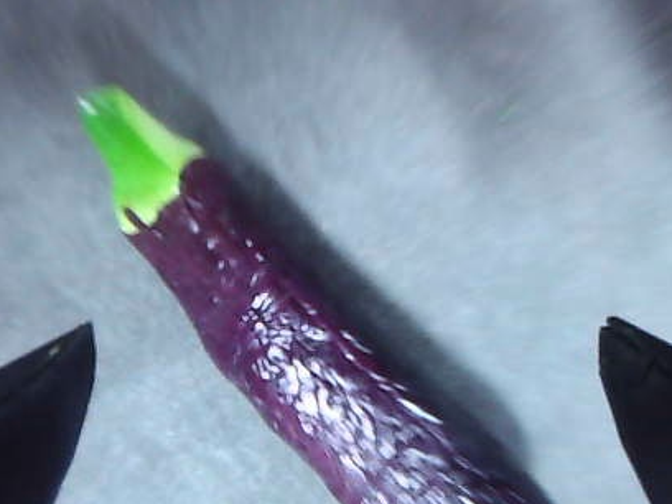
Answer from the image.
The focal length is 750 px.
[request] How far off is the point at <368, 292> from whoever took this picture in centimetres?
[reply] 21.9 centimetres
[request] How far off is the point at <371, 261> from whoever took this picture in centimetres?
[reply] 21.7 centimetres
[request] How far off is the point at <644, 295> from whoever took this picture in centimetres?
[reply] 22.9 centimetres
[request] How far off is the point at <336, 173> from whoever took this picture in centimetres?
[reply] 21.3 centimetres
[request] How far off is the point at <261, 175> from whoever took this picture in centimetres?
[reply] 21.1 centimetres
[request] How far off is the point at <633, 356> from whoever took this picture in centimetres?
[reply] 9.9 centimetres
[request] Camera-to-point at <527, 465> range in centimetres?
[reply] 8.6 centimetres
